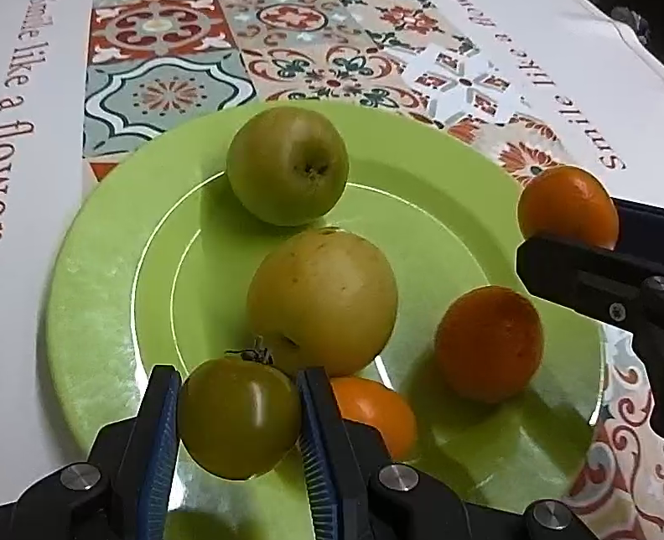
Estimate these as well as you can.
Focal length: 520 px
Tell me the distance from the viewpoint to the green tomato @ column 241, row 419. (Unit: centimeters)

The depth is 10.1 cm.

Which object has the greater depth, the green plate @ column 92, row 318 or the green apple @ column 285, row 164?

I'd go with the green apple.

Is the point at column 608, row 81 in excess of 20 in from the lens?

No

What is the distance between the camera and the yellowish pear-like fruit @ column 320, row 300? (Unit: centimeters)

The yellowish pear-like fruit @ column 320, row 300 sits about 15.0 cm away.

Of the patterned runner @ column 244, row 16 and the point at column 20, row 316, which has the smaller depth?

The point at column 20, row 316 is in front.

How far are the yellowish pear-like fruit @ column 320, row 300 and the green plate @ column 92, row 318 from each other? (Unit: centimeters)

8.0 cm or so.

